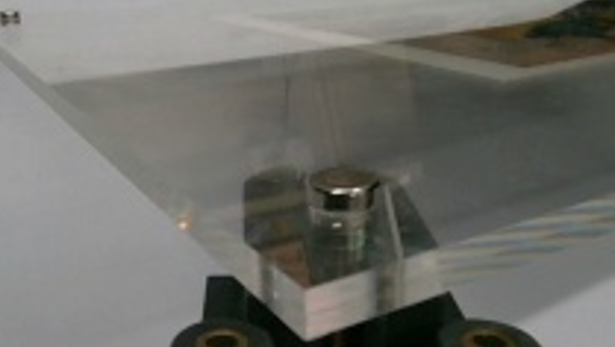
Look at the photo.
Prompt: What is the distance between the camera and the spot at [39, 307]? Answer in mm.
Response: From the viewpoint of this photo, the spot at [39, 307] is 161 mm away.

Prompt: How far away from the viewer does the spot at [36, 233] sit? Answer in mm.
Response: From the look of it, the spot at [36, 233] is 179 mm from the camera.

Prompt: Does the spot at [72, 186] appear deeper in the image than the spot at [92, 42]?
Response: nope

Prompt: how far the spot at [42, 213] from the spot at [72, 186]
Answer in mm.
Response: The spot at [42, 213] and the spot at [72, 186] sit about 14 mm from each other.

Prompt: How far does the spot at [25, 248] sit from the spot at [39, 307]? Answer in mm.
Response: Between the spot at [39, 307] and the spot at [25, 248], the distance is 22 mm.

